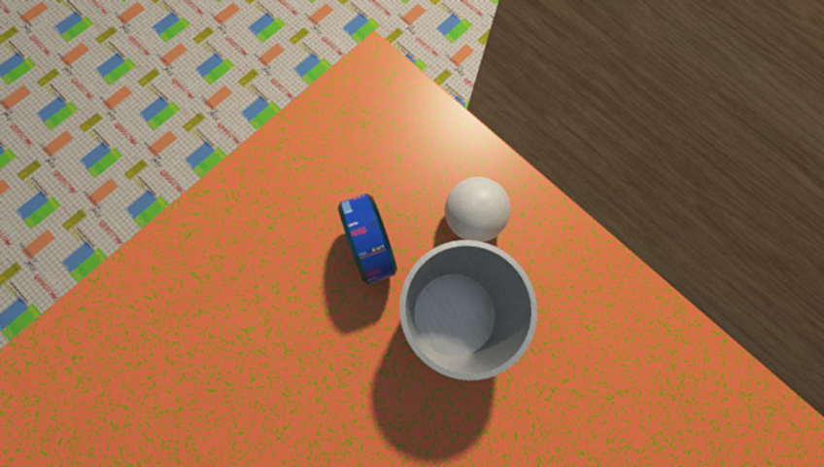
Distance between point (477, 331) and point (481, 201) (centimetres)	13
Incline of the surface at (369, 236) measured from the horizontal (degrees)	13
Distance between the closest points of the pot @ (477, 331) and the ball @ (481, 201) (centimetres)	2
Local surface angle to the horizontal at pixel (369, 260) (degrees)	40
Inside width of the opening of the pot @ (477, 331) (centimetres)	10
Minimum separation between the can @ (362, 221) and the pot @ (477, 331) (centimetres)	2
